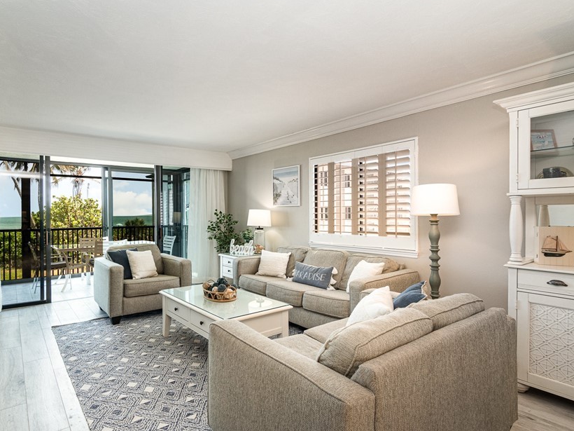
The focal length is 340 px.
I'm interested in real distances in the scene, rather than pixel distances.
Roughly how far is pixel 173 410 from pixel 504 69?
3557 millimetres

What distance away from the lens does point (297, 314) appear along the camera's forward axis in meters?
3.64

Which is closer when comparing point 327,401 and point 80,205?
point 327,401

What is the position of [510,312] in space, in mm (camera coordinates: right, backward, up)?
(1583, -2621, -692)

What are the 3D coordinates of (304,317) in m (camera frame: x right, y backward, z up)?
(0.16, -3.58, -1.07)

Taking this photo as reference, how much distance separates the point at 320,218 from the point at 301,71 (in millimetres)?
2249

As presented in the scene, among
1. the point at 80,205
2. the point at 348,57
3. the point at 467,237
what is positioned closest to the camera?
the point at 348,57

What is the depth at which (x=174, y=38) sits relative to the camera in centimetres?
211

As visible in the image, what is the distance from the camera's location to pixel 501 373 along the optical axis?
1839mm

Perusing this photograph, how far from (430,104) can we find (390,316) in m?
2.68

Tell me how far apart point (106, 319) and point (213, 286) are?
5.69ft

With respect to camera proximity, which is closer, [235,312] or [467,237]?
[235,312]

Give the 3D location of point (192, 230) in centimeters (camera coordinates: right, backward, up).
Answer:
(-173, -600, -27)

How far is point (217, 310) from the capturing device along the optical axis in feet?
9.23

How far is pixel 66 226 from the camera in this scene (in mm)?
6069

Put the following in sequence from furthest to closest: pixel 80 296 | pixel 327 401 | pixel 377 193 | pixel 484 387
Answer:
pixel 80 296 > pixel 377 193 > pixel 484 387 > pixel 327 401

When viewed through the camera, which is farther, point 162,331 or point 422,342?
point 162,331

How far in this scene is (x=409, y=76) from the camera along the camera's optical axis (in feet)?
9.68

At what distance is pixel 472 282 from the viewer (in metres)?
3.29

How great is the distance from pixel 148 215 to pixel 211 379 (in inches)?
193

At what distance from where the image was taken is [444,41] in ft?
7.81

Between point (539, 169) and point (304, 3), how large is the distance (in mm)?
2046

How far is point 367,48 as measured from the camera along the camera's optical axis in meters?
2.41
